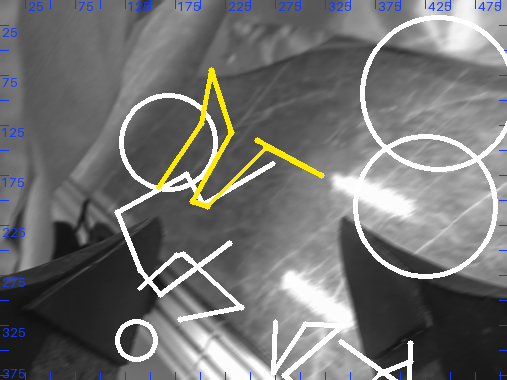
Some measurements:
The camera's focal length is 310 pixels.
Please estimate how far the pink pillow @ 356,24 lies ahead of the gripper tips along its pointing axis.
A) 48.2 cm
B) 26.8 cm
B)
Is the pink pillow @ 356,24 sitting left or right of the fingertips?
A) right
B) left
A)
